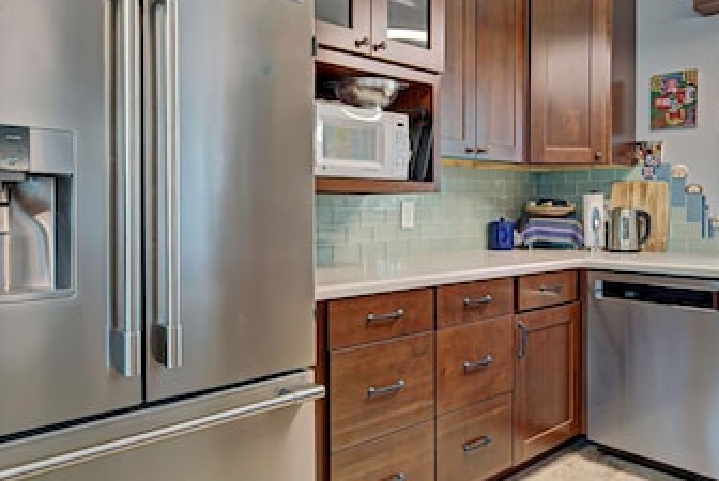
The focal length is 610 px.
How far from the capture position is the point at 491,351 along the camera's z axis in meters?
2.30

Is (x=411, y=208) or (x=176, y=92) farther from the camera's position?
(x=411, y=208)

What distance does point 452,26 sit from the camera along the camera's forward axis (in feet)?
8.40

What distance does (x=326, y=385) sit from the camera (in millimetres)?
1787

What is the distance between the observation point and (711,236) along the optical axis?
2869mm

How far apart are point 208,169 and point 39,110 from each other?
1.15 ft

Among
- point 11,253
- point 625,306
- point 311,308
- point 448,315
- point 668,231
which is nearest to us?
point 11,253

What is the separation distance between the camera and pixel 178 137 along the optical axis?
50.9 inches

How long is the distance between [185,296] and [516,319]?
1.47m

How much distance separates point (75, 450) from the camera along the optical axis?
123 centimetres

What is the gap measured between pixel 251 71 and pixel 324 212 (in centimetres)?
110

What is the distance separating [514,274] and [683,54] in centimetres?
159

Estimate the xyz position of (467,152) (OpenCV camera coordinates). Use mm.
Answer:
(488, -397, 2666)

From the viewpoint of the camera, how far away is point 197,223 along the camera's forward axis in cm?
136

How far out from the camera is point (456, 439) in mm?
2199

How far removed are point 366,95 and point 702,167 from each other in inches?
71.0

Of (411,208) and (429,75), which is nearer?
(429,75)

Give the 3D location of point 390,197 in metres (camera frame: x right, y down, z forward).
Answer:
(0.15, -0.20, 2.78)

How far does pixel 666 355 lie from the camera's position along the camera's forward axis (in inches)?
95.4

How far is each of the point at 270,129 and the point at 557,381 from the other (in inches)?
70.6

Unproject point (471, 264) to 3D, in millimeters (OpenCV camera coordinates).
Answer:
(457, 89, 2419)

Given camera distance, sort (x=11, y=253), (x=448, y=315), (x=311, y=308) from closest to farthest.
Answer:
(x=11, y=253) < (x=311, y=308) < (x=448, y=315)
